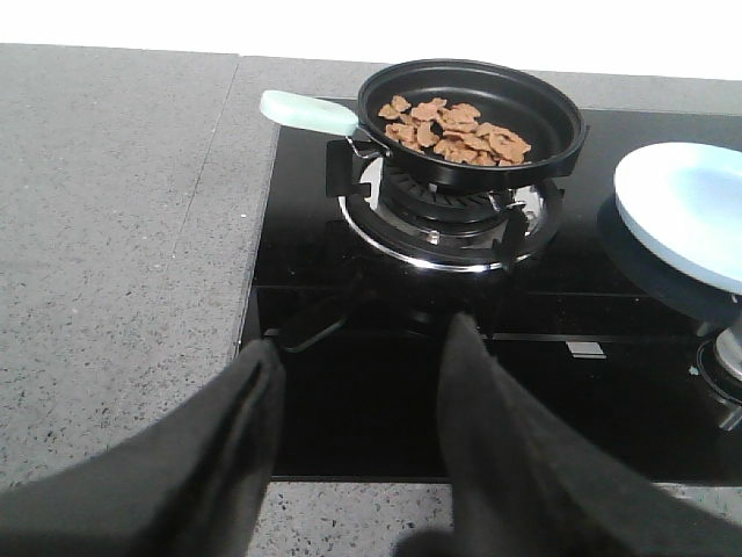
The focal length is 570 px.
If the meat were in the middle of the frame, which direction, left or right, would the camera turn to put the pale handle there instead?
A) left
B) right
A
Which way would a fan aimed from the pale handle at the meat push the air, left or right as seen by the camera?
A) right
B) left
A
